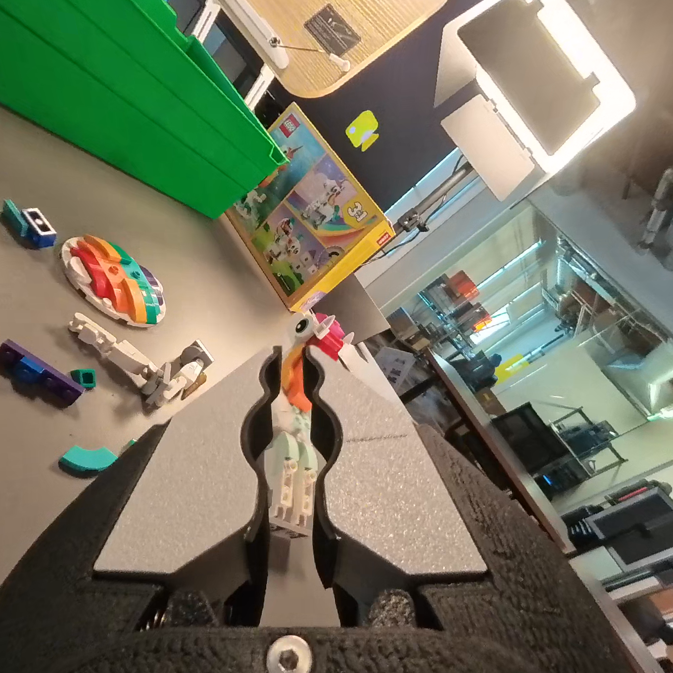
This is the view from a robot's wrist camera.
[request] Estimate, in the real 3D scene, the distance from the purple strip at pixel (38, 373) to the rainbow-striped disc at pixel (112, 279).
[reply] Around 8.7 centimetres, point to point.
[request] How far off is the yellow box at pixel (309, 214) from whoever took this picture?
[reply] It's about 46.7 centimetres away.
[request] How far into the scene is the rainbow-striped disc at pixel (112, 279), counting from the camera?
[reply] The depth is 21.1 centimetres.
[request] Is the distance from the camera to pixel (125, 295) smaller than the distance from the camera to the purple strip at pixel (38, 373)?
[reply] No
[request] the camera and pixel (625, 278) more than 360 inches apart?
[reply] No
